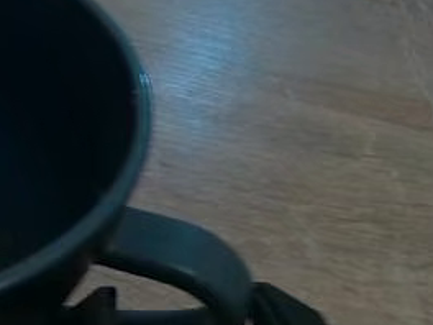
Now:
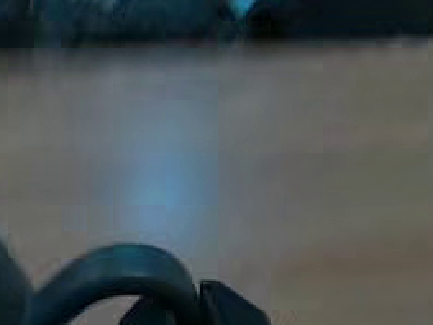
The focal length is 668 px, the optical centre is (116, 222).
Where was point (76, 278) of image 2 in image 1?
on the gripper
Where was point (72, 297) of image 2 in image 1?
on the gripper
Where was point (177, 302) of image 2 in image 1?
on the gripper
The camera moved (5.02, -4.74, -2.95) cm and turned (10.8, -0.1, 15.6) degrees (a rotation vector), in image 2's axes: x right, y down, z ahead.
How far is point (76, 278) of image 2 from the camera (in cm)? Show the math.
Same point in image 1: it moves with the camera, so can't triangulate
Depth by eye ≈ 10.3 cm
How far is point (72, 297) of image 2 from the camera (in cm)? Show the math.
Same point in image 1: it moves with the camera, so can't triangulate
Depth by eye ≈ 10.3 cm
